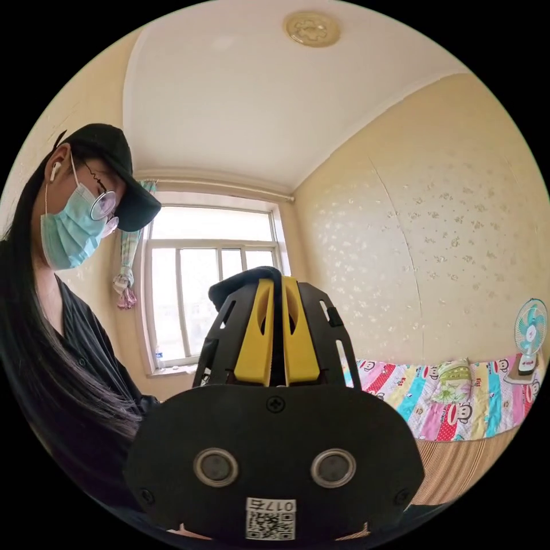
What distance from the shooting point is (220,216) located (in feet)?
7.301

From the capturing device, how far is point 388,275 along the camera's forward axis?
1390 millimetres

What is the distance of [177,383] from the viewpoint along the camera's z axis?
1.328 metres

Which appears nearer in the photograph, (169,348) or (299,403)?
(299,403)

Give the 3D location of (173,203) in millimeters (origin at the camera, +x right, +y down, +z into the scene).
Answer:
(-1428, -1107, 1884)

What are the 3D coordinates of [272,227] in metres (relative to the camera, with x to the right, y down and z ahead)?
(0.010, -0.872, 2.549)

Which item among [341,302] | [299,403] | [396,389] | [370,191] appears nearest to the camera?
[299,403]

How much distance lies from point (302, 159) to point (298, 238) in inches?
47.19

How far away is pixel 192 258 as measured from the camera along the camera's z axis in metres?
1.911

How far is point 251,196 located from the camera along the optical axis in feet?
7.210

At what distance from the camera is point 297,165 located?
1.923 m

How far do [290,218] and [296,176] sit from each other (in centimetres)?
69.3

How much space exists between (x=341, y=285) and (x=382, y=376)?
1191mm

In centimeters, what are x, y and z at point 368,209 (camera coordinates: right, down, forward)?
(106.6, -78.6, 149.2)

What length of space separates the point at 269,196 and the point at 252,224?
536mm

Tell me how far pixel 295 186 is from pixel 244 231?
1.140m

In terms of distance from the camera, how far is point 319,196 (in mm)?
2074

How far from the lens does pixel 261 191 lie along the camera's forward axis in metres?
2.248

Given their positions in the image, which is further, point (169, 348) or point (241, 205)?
point (241, 205)

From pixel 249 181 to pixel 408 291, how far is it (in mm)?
2477

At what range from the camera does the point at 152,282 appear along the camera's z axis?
5.137 ft

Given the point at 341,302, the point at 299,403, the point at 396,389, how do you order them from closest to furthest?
the point at 299,403
the point at 396,389
the point at 341,302

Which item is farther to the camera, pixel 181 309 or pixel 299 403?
pixel 181 309
